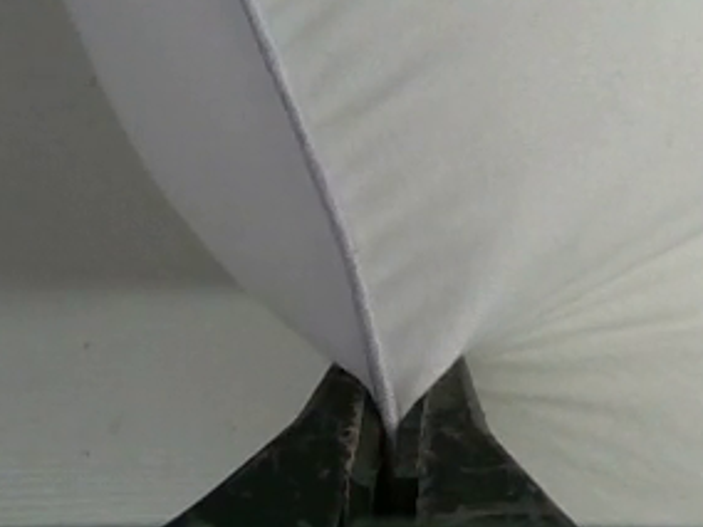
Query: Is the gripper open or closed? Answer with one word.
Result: Closed
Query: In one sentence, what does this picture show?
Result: It shows a close-up of a dark gripper pinching a white, fabric-like item with a raised seam, against a pale background.
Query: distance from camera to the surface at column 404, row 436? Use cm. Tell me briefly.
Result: About 10.7 cm.
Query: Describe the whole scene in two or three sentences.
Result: Two dark, scuffed gripper fingers reach in from the bottom of the view and pinch the corner of a white, fabric-like item. A raised seam or piped edge runs up from the pinched point, and the material on the right has creases fanning out. Behind it on the left is a plain pale surface with a shadow across its upper part.
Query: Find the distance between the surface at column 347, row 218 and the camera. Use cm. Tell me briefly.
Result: It's about 12.5 cm away.
